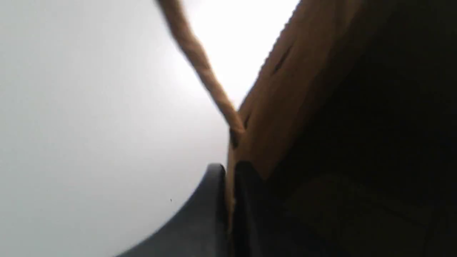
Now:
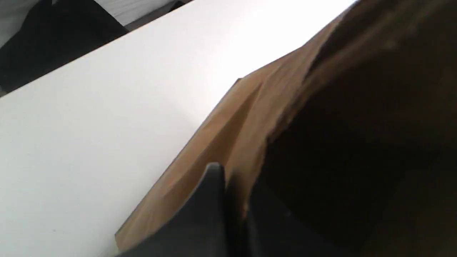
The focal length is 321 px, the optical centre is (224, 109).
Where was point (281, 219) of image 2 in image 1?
on the gripper
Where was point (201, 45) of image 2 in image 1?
out of view
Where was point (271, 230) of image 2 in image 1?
on the gripper
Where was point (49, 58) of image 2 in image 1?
out of view
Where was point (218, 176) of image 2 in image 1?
on the gripper
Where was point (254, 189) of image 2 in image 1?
on the gripper
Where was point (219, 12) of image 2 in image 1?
out of view
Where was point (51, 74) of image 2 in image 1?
out of view
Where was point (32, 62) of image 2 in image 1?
out of view
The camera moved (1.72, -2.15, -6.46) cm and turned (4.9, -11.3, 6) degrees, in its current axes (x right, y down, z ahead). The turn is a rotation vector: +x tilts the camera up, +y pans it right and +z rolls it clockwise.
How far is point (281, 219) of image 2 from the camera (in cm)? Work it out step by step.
Match in image 1: it moves with the camera, so can't triangulate
Depth by eye: about 7.8 cm
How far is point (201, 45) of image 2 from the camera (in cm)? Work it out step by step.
Match in image 1: out of view, so can't triangulate
Depth by eye: about 52.0 cm
